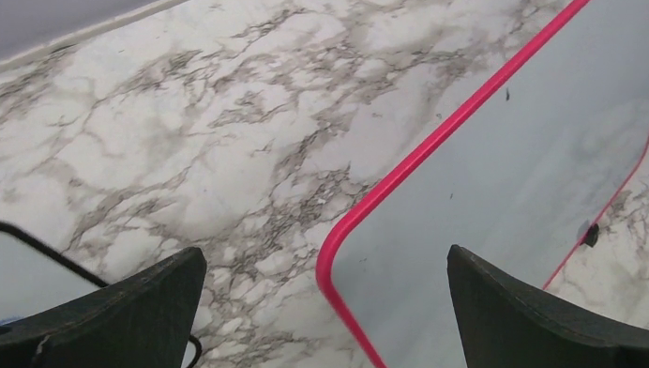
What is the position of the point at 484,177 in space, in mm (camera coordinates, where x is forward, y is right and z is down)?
(233, 93, -4)

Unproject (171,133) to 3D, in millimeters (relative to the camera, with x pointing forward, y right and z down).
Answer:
(461, -169, -55)

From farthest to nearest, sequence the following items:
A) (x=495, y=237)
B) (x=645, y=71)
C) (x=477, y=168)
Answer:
(x=645, y=71) > (x=495, y=237) > (x=477, y=168)

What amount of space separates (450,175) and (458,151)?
0.042 feet

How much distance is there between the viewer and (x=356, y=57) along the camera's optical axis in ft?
1.697

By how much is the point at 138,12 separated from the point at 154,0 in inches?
0.98

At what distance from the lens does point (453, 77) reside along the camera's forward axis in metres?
0.523

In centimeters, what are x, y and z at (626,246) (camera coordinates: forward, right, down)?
(46.9, 36.7, 7.5)

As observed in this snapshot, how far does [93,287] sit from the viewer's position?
0.921 ft

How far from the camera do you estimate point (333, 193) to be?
45.4 centimetres

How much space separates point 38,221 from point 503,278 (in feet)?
1.495

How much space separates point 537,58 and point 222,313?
0.346 m

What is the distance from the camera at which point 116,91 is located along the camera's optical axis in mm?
471

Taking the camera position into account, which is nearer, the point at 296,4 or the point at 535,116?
the point at 535,116

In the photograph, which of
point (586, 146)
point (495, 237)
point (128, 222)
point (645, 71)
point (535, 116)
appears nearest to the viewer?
point (535, 116)

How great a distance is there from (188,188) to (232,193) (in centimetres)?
4.6

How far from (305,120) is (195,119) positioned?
124mm

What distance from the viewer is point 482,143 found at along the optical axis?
0.217 meters

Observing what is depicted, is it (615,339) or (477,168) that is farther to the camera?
(477,168)

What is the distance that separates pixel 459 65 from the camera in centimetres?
52.9

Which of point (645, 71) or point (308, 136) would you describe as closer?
point (645, 71)

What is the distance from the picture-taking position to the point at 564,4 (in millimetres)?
584

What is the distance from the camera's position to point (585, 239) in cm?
44.3
